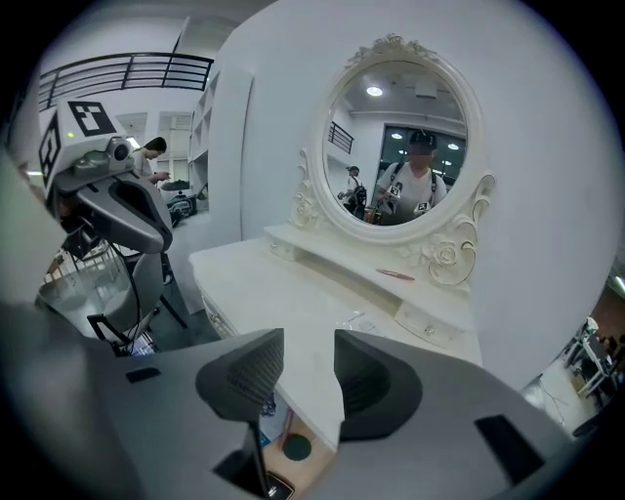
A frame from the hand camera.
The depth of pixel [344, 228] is 0.482 m.
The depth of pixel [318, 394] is 0.181 m.
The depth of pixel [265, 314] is 0.317 m.
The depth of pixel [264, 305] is 0.343 m.
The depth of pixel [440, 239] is 0.305 m.
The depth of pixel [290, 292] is 0.400 m.
